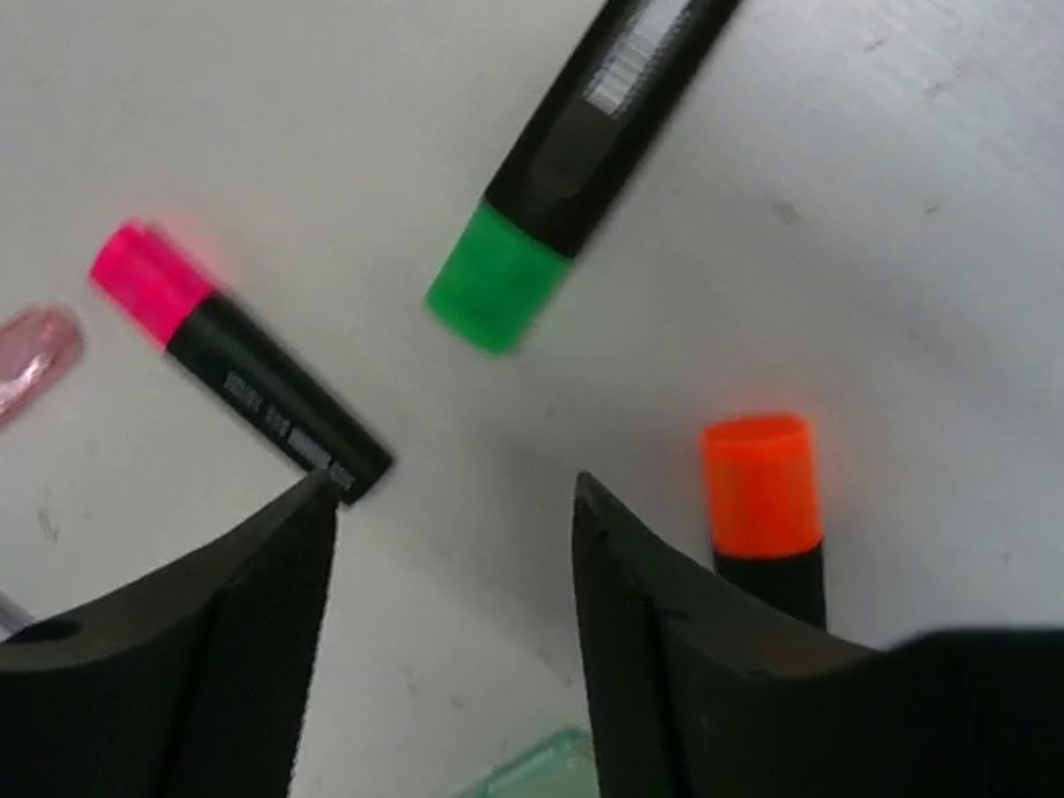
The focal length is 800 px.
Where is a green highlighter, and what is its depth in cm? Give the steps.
Position in the image: (618, 88)
Endpoints: (538, 107), (634, 168)
Span in the image = √((634 - 538)² + (168 - 107)²) = 114 px
Actual span ≈ 2.6 cm
Distance = focal length × actual span / span in the image = 800 × 2.6 / 114 = 18.2 cm
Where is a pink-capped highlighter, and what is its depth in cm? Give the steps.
Position in the image: (145, 275)
Endpoints: (110, 240), (367, 487)
Span in the image = √((367 - 110)² + (487 - 240)²) = 356 px
Actual span ≈ 10.4 cm
Distance = focal length × actual span / span in the image = 800 × 10.4 / 356 = 23.4 cm
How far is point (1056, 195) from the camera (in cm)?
16.6
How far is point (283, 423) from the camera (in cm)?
23.4
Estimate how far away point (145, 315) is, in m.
0.233
